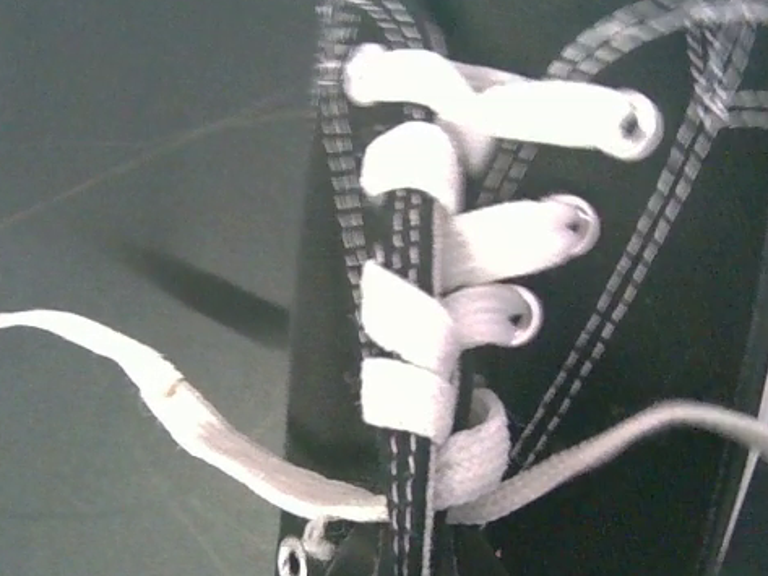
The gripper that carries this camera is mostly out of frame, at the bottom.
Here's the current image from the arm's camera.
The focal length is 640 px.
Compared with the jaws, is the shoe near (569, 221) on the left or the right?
right
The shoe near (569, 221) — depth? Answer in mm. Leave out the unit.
96
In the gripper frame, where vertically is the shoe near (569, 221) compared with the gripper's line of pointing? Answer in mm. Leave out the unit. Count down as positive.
-44
